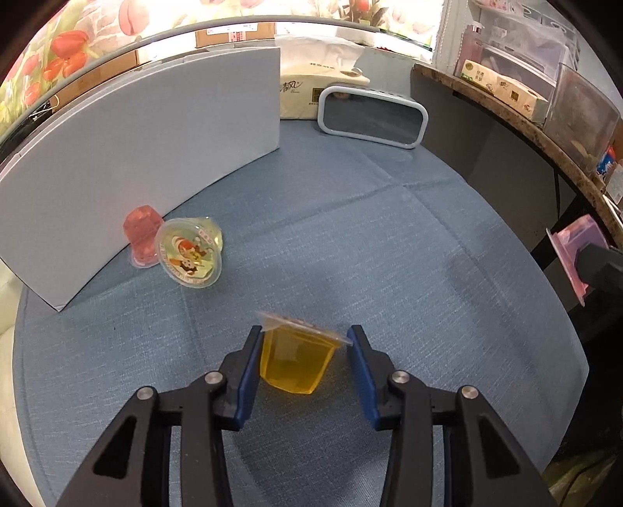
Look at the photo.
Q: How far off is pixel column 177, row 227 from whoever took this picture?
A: That's 0.120 meters.
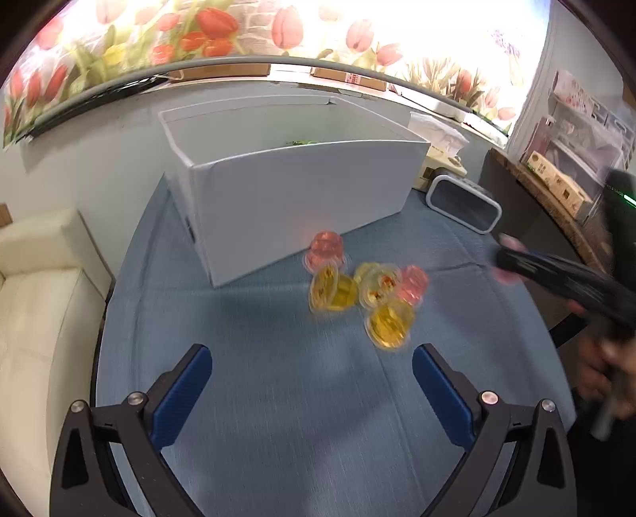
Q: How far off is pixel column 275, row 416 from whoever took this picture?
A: That's 0.154 meters.
